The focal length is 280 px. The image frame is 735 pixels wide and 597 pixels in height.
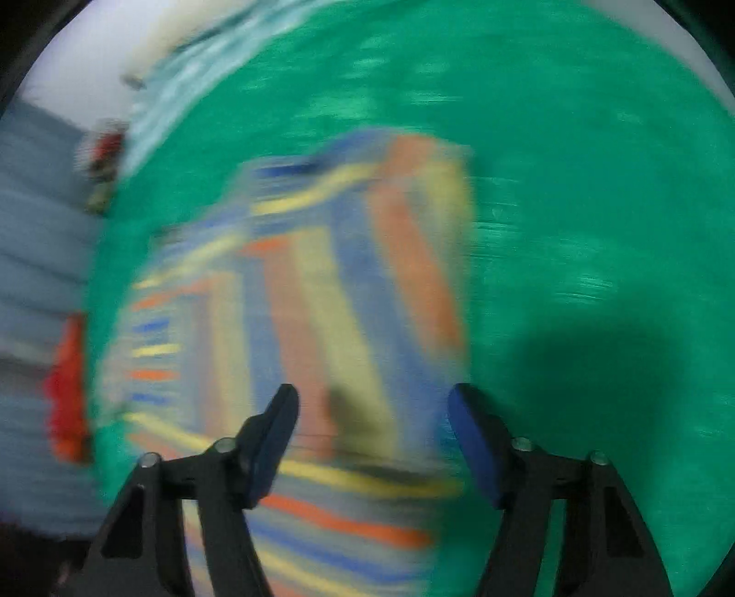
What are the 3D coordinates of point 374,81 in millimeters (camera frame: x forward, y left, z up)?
(164, -3, 181)

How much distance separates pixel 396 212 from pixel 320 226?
0.04m

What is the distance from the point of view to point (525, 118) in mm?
107

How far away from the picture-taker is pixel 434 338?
0.11m

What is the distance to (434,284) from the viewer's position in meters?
0.12

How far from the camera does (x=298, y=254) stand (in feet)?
0.50

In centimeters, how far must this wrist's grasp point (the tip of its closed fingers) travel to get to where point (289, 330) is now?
5.6

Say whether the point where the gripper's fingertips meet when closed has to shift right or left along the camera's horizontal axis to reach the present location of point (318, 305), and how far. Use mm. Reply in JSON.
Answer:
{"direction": "left", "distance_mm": 27}

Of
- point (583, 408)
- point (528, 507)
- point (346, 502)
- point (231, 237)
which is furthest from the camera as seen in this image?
point (231, 237)

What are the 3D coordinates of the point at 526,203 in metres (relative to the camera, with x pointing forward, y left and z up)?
(0.104, -0.069, 0.049)

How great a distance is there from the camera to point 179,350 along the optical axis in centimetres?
20.6

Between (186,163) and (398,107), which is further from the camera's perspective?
(186,163)

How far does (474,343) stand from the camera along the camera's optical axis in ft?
0.35

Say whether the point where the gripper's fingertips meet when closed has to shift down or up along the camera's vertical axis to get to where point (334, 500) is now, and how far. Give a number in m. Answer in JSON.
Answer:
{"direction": "down", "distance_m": 0.056}

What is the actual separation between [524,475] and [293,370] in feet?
0.38

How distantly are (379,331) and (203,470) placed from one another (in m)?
0.09

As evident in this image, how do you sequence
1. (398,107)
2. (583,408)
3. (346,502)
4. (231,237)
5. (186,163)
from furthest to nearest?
(186,163) > (231,237) > (398,107) > (346,502) > (583,408)

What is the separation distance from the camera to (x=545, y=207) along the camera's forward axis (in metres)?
0.10

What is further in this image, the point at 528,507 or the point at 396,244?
the point at 396,244

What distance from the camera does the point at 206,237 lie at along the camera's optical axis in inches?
8.14

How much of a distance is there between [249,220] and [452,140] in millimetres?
142

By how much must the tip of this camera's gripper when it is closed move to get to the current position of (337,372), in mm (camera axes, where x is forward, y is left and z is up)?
(0, 16, 10)

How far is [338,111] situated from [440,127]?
3.52 inches

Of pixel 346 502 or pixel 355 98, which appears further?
pixel 355 98

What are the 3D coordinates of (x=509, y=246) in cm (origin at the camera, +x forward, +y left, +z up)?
(10.6, -5.9, 2.9)

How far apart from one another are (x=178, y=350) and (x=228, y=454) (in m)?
0.19

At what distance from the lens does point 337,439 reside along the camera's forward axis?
0.12 meters
